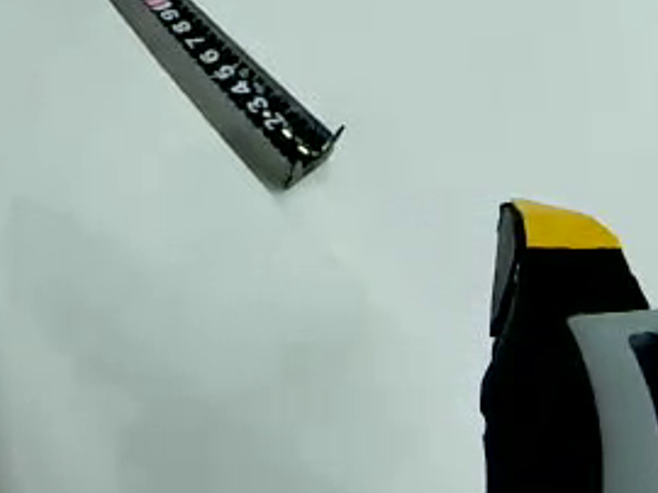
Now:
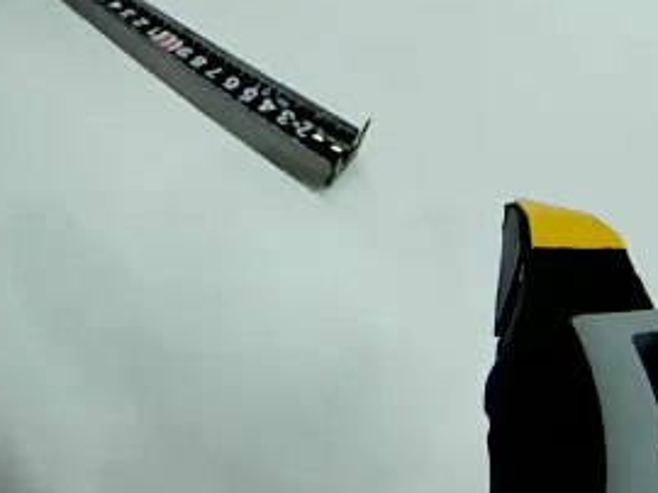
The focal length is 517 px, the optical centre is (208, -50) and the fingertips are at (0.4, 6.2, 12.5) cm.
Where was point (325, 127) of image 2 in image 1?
[296, 123]
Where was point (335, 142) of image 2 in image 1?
[302, 143]
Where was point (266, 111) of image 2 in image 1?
[238, 93]
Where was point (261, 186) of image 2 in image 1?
[225, 180]
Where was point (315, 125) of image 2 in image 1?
[286, 119]
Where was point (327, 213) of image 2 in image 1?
[285, 217]
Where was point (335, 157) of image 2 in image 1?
[297, 159]
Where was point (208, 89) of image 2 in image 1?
[185, 59]
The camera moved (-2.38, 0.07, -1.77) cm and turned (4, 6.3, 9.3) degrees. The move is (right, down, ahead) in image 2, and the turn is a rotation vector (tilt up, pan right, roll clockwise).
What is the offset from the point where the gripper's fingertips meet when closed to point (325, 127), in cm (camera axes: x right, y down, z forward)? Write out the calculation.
In image 1: (296, 123)
Lens distortion: small
Corrected for the turn = (296, 123) rotated by (-4, -6.3, -9.3) degrees = (270, 149)
Shift in x = 270 - 325 = -55 px
Pixels from centre = 270 - 208 = 62 px
Depth = (focal length * move right - pixels from centre * move ahead) / shift = (517 * (-2.38) - 62 * (-1.77)) / (-55) = (-1230.46 - (-109.74)) / (-55) = -1120.72 / (-55) = 20.4 cm
Right of the camera ~ 4.9 cm
Down from the camera ~ 7.4 cm
From the fingertips = (right, down, depth) - fingertips = (4.9, 7.4, 20.4) - (0.4, 6.2, 12.5) = (4.5, 1.2, 7.9) cm
Between the fingers? no
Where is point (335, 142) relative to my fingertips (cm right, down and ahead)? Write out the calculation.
In image 1: (302, 143)
Lens distortion: large, but it mostly cancels out here
Corrected for the turn = (302, 143) rotated by (-4, -6.3, -9.3) degrees = (279, 168)
Shift in x = 279 - 335 = -56 px
Pixels from centre = 279 - 208 = 71 px
Depth = (focal length * move right - pixels from centre * move ahead) / shift = (517 * (-2.38) - 71 * (-1.77)) / (-56) = (-1230.46 - (-125.67)) / (-56) = -1104.79 / (-56) = 19.7 cm
Right of the camera ~ 5.1 cm
Down from the camera ~ 7.8 cm
From the fingertips = (right, down, depth) - fingertips = (5.1, 7.8, 19.7) - (0.4, 6.2, 12.5) = (4.7, 1.6, 7.2) cm
Between the fingers? no
